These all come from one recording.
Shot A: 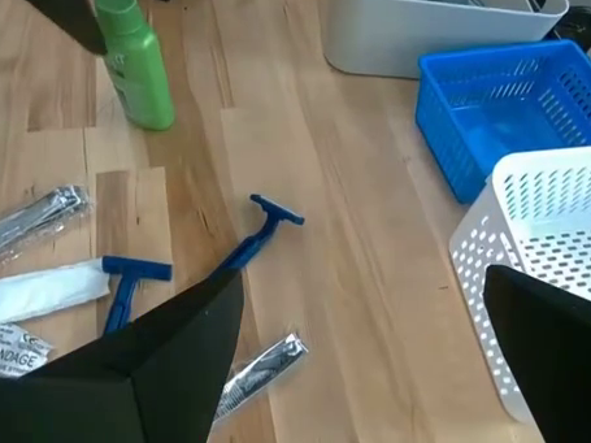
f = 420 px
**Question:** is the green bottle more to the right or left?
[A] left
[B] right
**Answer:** A

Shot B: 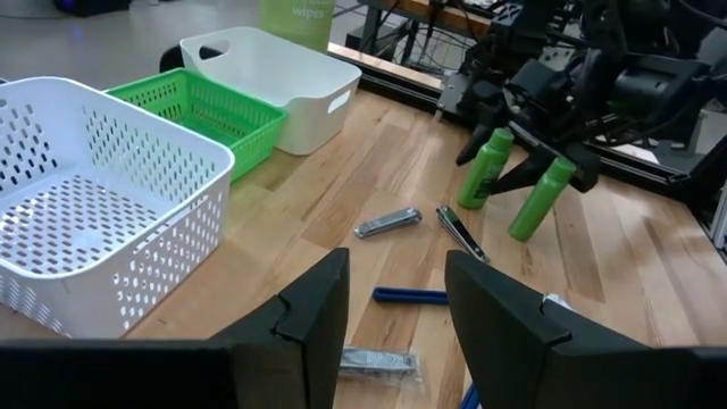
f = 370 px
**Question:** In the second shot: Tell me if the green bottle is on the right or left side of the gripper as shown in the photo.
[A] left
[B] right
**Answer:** B

